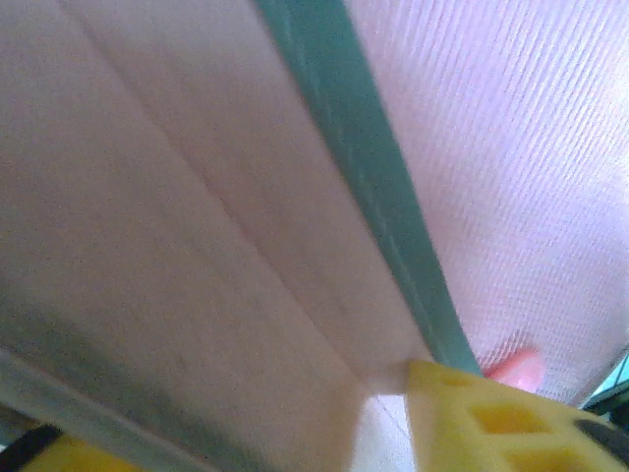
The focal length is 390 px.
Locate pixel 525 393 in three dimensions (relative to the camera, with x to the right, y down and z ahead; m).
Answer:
(0.041, 0.030, 0.074)

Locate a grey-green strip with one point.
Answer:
(364,147)

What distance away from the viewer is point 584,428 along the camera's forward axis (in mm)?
63

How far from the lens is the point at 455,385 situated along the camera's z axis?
78mm

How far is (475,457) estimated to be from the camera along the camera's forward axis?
59mm

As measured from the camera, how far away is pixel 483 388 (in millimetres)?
76

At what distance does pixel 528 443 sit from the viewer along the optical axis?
0.195 feet

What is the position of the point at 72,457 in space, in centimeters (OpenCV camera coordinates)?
(-3.5, 3.2, 5.7)

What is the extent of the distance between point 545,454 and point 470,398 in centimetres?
1.5

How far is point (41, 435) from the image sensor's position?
0.060m

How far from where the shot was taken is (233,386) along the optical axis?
7.4cm

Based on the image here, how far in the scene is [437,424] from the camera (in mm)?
75
